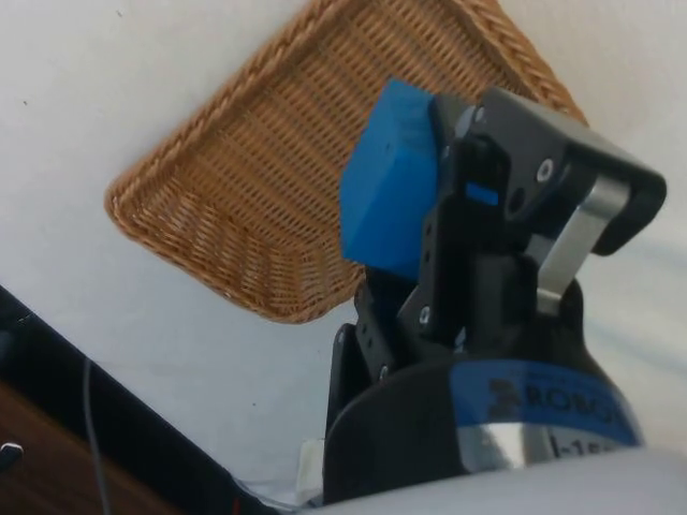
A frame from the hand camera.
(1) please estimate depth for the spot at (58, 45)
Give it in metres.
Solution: It's about 0.452 metres away.
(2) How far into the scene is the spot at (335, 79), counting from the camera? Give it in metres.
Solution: About 0.436 metres.
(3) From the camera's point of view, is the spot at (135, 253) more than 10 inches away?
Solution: Yes
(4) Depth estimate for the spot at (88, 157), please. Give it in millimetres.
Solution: The camera is 518 millimetres from the spot at (88, 157).
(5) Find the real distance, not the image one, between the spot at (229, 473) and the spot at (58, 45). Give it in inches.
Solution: Around 25.6 inches.
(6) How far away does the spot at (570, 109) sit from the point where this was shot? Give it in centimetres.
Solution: Its depth is about 38.4 centimetres.
